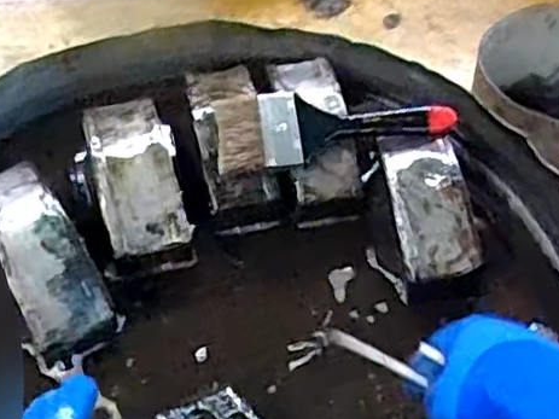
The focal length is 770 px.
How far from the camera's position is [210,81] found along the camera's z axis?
0.700 meters

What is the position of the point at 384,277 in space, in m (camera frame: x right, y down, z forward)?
(0.087, 0.056, 0.641)

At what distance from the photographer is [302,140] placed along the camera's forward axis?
0.641 metres

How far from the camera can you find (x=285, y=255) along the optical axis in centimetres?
65.4

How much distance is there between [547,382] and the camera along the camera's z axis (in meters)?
0.389

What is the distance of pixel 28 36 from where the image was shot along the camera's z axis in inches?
53.32

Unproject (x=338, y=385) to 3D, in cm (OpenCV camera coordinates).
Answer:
(4.5, 13.4, 58.5)

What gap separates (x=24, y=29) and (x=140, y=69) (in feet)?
2.373

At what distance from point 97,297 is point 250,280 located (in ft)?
0.406

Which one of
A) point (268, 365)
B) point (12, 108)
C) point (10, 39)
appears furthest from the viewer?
point (10, 39)

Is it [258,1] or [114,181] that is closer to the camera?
[114,181]

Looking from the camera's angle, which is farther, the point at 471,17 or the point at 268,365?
the point at 471,17

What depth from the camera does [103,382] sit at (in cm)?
58.4

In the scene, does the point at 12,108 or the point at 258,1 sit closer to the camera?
the point at 12,108

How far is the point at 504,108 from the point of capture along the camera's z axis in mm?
1042

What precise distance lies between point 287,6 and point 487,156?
0.796 m

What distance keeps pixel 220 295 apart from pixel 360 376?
0.130 metres

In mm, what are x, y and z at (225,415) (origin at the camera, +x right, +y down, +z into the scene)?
(-36, 138, 521)

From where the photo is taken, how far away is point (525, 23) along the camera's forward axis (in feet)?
3.851

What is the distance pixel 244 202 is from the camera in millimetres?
642

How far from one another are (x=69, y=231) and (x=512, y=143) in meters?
0.374

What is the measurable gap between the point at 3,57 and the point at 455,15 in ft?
2.652

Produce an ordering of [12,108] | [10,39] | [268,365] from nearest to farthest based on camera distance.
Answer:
[268,365], [12,108], [10,39]
